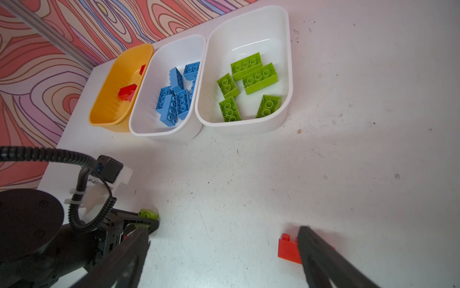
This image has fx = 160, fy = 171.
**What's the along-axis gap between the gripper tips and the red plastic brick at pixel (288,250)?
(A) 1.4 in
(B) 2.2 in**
B

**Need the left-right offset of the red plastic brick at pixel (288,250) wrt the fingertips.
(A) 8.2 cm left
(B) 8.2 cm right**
B

